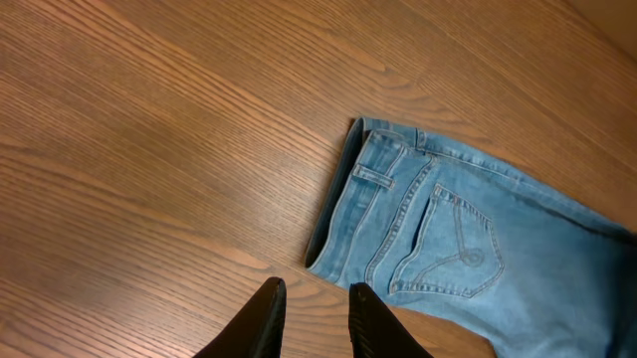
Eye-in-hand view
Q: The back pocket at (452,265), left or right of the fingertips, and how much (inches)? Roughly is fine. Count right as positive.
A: 7
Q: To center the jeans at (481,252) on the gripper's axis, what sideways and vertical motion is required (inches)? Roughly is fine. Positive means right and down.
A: 9, 8
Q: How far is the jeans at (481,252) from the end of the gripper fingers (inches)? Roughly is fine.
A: 16
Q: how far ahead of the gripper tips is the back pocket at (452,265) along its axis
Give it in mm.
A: 267
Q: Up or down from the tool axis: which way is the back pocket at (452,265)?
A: down
